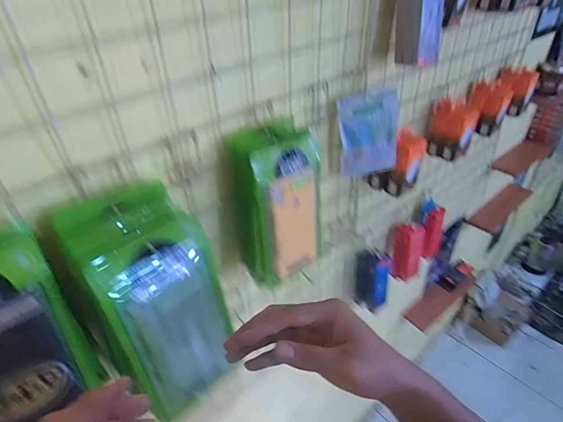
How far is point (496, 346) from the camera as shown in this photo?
1.828 meters

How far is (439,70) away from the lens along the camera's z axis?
0.783 metres

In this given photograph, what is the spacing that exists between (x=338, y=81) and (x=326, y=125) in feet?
0.227

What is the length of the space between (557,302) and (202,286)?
2344mm

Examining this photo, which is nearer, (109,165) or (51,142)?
(51,142)

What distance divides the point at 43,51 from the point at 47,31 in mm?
17

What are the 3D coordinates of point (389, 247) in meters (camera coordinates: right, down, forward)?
(0.278, 0.095, 0.965)

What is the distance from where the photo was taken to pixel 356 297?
91.8 cm

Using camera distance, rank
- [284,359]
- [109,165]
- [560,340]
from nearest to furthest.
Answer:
[284,359], [109,165], [560,340]

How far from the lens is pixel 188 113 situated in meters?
0.432

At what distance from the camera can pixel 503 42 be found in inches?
37.02

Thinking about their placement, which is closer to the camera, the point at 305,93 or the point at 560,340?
the point at 305,93

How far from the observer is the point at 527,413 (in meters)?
1.622

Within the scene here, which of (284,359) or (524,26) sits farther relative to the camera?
(524,26)

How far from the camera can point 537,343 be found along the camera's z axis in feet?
6.054

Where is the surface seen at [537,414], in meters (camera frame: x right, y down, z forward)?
(1.100, 0.877, 1.617)

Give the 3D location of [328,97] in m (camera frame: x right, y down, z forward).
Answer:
(0.072, -0.175, 0.580)

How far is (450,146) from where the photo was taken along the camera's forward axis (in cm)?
84.4

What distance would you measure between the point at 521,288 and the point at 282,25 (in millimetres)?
2191

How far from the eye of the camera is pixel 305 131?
513mm

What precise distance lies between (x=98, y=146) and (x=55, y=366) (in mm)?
212

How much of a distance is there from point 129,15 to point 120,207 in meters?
0.185

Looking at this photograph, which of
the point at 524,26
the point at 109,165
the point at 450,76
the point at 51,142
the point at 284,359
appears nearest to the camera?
the point at 284,359
